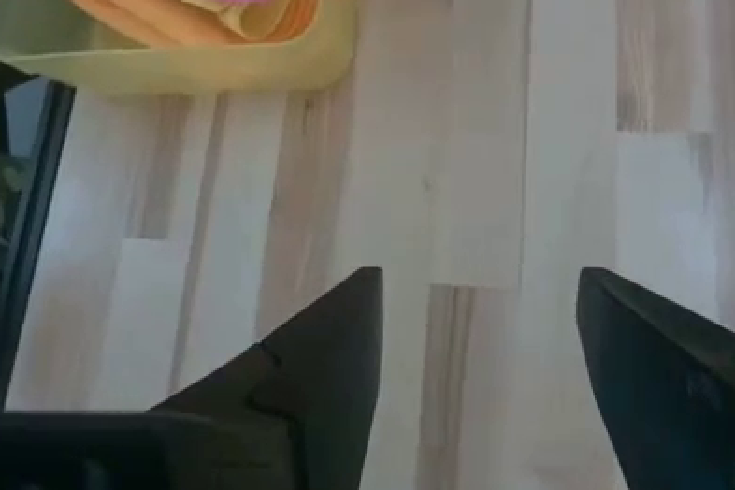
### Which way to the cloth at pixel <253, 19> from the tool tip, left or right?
left

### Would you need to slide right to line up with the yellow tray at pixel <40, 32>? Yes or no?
No

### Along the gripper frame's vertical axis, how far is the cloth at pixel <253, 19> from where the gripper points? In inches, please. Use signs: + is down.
-1.0

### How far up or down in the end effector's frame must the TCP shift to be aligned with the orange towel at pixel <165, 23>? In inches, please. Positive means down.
-0.9

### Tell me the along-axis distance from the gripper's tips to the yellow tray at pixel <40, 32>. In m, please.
0.246

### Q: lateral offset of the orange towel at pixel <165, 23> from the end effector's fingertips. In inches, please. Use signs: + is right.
-5.9

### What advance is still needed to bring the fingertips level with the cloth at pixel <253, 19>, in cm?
22.2

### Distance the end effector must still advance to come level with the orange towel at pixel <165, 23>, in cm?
23.5

